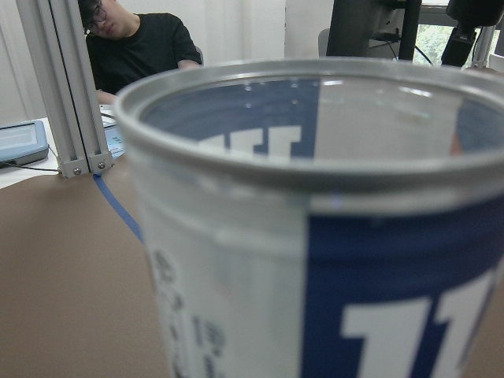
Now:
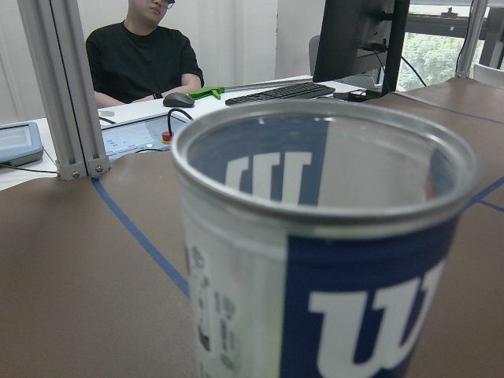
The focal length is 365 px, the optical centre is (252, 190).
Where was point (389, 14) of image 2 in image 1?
[402, 2]
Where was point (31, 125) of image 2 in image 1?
[36, 124]
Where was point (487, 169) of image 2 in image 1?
out of view
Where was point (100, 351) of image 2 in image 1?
[97, 361]
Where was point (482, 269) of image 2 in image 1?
out of view
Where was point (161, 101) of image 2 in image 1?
hidden
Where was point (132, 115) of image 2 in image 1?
hidden
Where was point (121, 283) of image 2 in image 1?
[122, 285]
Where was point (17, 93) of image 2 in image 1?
[26, 93]
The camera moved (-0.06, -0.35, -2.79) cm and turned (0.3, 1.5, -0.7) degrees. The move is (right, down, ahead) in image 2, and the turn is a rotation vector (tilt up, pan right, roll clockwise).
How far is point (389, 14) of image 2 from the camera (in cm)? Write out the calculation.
Same point in image 1: (402, 2)
Lens distortion: small
Corrected for the turn = (402, 2) rotated by (-0.3, -1.5, 0.7) degrees = (393, 8)
Shift in y = 8 - 14 = -6 px, too small to triangulate
Depth ~ 105.4 cm
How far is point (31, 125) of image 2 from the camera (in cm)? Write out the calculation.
Same point in image 1: (36, 124)
Lens distortion: small
Corrected for the turn = (36, 124) rotated by (-0.3, -1.5, 0.7) degrees = (24, 122)
Shift in x = 24 - 31 = -7 px, too small to triangulate
Depth ~ 95.6 cm
